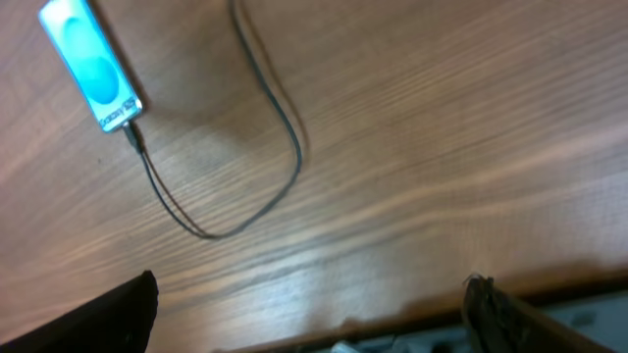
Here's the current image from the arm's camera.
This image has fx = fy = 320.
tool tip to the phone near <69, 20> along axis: 29.9 centimeters
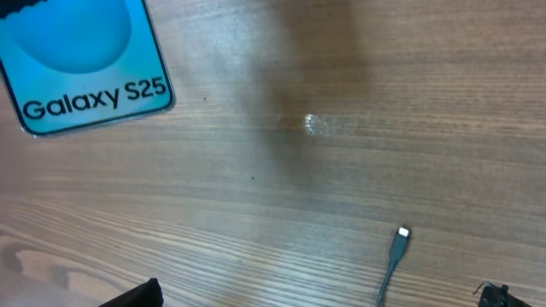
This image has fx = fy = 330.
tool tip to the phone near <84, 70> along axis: 9.3 centimeters
